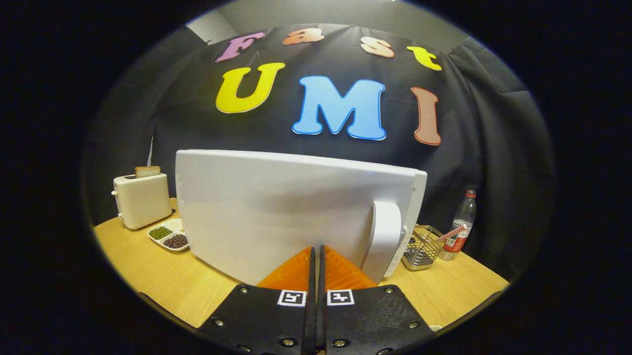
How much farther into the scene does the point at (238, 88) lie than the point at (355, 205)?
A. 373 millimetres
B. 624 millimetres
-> A
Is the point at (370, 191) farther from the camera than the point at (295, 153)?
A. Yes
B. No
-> B
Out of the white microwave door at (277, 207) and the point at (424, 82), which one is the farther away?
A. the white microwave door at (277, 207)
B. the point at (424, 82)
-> B
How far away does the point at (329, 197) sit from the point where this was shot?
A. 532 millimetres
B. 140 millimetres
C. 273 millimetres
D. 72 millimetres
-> B
